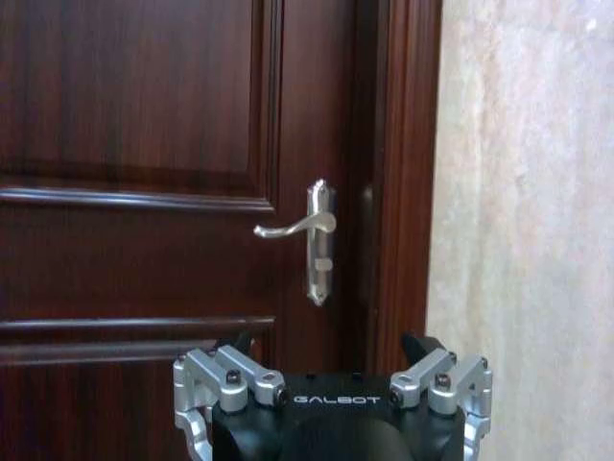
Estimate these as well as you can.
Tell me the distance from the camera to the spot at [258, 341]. 47.4 centimeters
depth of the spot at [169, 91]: 42.6 centimeters
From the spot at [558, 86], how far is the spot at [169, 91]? 54.4 centimeters
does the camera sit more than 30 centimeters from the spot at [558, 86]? yes
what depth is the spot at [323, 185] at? 47.0 centimeters
